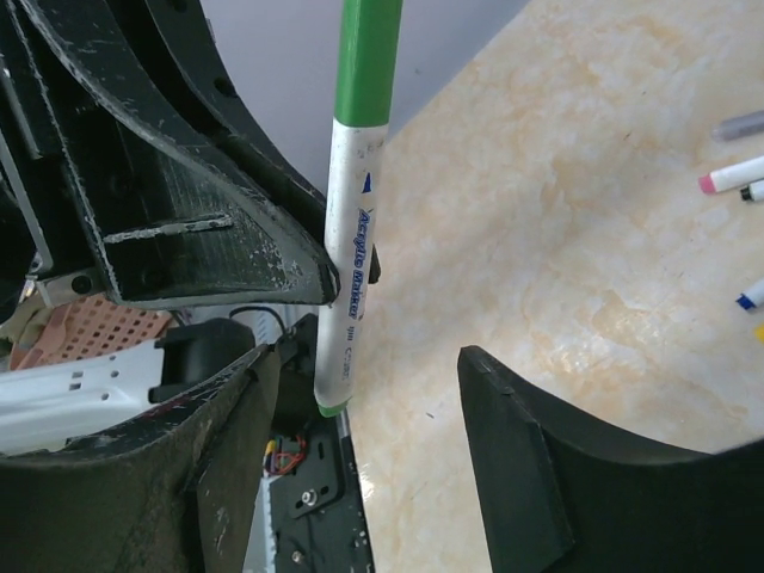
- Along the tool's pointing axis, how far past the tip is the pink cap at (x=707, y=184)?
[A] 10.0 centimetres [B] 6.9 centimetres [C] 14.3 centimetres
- C
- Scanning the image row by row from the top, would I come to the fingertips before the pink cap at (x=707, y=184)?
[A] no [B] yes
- A
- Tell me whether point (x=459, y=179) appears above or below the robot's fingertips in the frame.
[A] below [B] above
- B
